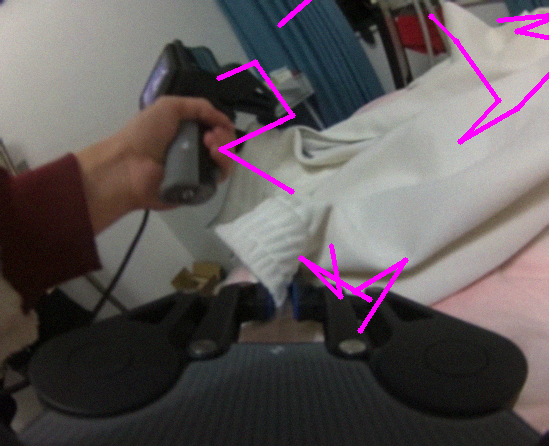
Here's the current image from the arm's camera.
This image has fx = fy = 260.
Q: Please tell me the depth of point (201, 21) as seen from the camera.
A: The depth is 1.50 m.
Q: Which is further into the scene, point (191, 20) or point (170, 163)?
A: Point (191, 20), it's more distant.
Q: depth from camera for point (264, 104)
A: The depth is 0.32 m.
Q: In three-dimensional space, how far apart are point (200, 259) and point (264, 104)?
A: 1.19 m
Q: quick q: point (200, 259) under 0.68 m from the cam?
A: Nope.
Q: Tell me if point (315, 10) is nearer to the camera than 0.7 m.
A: Nope.
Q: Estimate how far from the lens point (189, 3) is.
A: Estimated at 1.39 m.
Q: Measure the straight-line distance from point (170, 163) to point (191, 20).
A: 1.95 m
